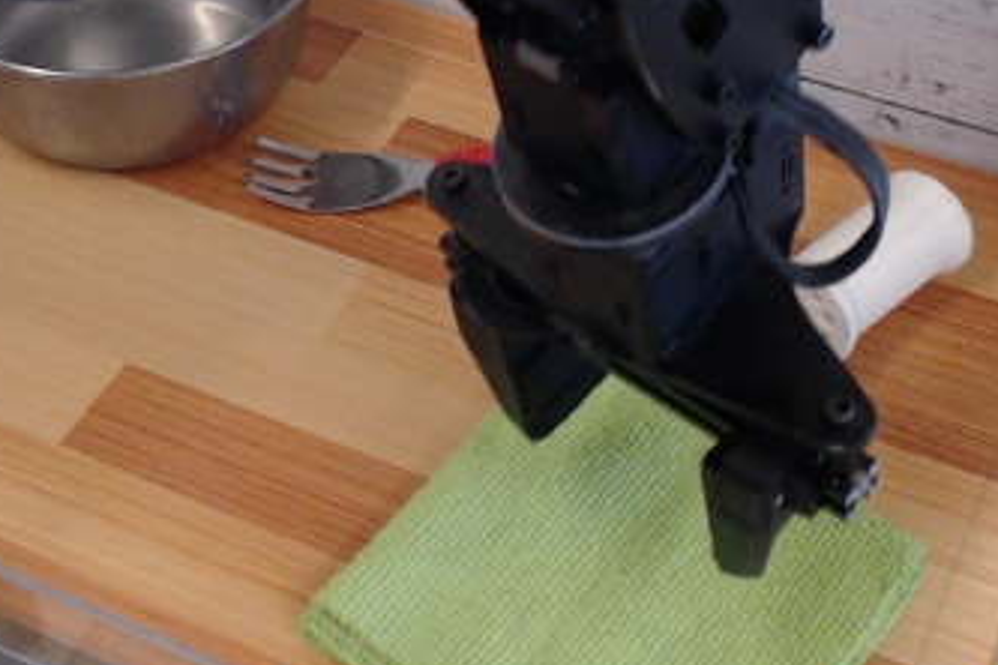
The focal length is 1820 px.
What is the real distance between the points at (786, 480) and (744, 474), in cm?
0.8
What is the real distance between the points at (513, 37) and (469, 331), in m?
0.111
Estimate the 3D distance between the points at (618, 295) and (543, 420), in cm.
8.8
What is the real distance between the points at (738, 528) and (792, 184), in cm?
6.7
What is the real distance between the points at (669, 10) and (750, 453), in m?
0.108
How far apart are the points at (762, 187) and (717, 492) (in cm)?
5.9
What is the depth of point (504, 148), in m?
0.305
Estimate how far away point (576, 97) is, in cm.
27.2
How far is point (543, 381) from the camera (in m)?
0.388
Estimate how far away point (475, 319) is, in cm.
36.6
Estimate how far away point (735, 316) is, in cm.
33.1
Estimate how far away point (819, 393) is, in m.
0.319
